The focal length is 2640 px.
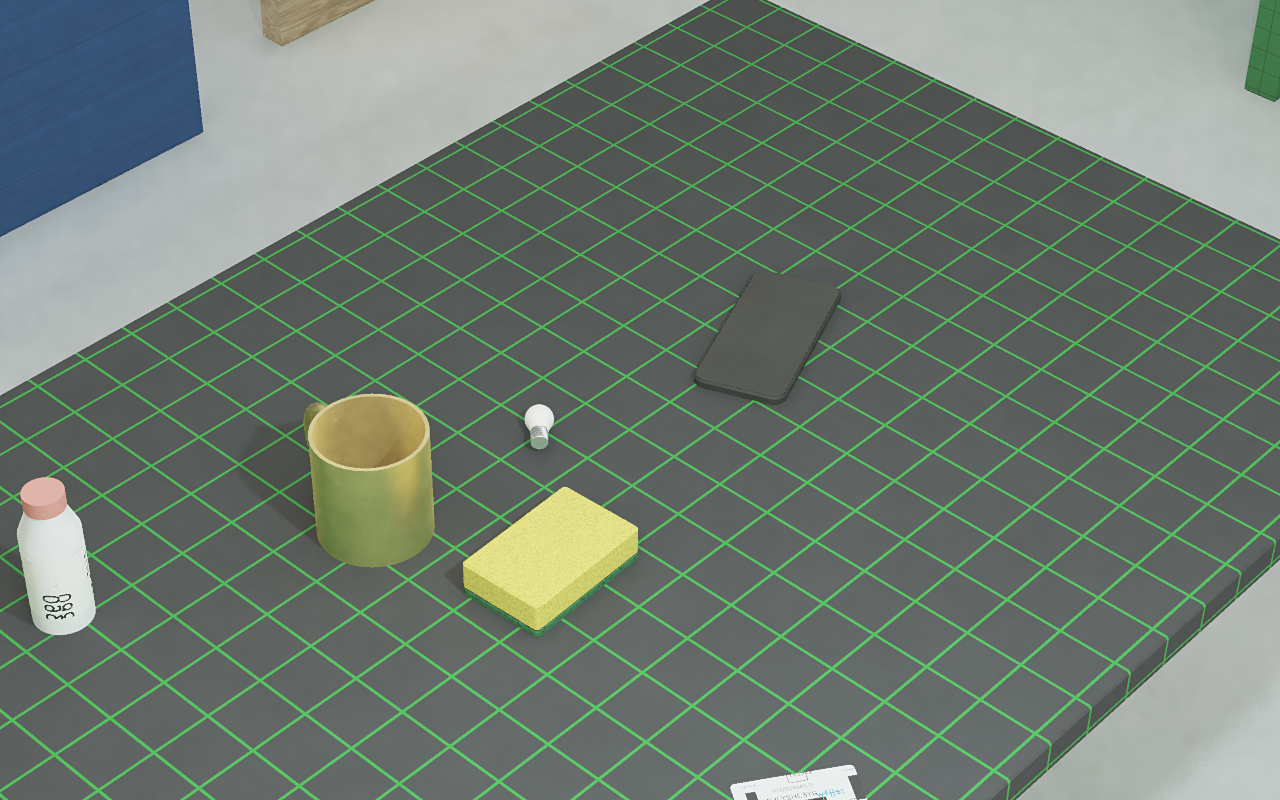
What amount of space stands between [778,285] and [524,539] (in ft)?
1.296

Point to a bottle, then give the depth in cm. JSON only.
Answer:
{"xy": [54, 559], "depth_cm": 182.6}

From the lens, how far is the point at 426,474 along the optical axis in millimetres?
1910

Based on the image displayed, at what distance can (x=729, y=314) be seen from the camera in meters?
2.156

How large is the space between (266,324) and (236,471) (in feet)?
0.604

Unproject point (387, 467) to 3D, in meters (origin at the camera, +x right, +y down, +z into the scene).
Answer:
(-0.179, 0.048, 1.873)

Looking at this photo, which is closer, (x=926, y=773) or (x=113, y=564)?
(x=926, y=773)

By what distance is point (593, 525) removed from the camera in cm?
191.9

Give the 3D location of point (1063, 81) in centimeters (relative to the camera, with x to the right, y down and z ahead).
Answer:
(60.0, -45.1, 373.8)

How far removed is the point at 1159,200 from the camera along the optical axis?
2302mm

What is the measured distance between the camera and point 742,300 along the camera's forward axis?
7.119 feet

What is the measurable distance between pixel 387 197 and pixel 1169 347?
2.232 ft

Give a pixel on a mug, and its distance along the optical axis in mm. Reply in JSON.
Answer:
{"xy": [371, 499], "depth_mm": 1886}

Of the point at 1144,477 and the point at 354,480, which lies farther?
the point at 1144,477

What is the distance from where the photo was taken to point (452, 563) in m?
1.932

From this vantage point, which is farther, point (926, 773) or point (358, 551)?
point (358, 551)

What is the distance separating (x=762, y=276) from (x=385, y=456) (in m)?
0.396

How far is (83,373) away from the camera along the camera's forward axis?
2.101 m

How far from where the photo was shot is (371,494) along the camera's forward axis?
1.883m
